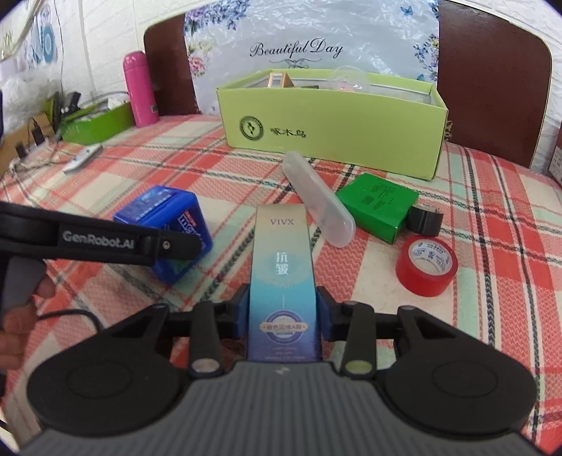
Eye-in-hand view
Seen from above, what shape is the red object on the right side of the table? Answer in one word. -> Round
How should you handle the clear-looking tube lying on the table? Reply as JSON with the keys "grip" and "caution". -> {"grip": "grasp gently across the middle", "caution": "keep it from rolling away and avoid squeezing hard"}
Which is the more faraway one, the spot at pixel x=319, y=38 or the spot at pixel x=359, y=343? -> The spot at pixel x=319, y=38 is farther.
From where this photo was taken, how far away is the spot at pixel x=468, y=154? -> Estimated at 12.1 inches.
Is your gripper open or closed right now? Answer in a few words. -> Partly open, fingers apart
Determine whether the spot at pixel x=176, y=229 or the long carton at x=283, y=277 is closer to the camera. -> The nearer one is the long carton at x=283, y=277.
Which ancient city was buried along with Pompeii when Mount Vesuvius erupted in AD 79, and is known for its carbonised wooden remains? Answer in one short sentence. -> The city was Herculaneum.
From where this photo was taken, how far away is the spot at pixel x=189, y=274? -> The depth is 7.6 inches.
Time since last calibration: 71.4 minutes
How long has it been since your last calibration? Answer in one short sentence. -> It has been 71.4 minutes since my last calibration.
